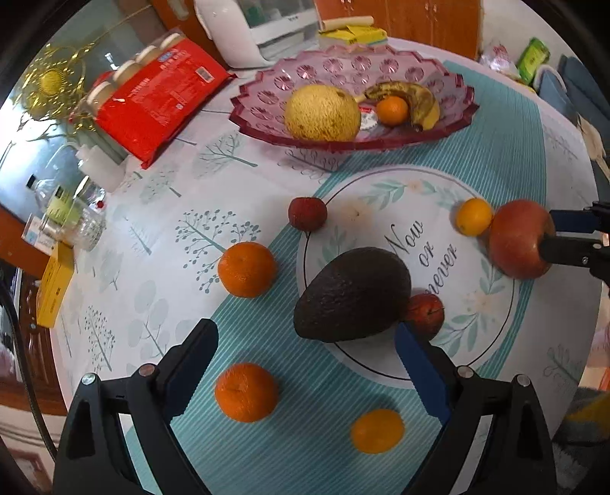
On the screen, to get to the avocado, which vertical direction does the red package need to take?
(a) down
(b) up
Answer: (a)
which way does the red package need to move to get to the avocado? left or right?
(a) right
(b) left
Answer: (a)
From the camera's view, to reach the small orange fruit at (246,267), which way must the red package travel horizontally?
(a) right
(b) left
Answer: (a)
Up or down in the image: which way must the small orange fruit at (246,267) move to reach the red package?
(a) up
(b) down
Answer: (a)
